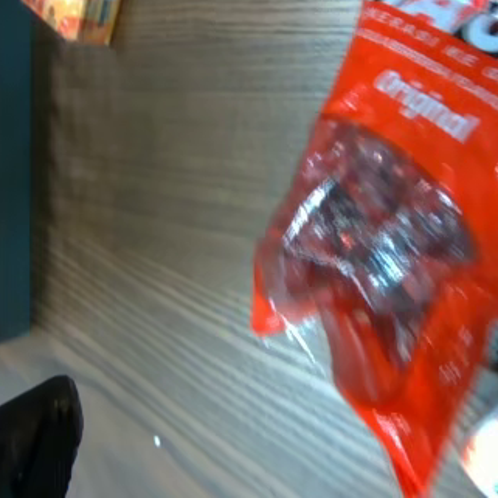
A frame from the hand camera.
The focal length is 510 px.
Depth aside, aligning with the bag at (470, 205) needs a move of 42 millimetres right and 19 millimetres up.
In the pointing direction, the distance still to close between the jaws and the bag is 50 millimetres.
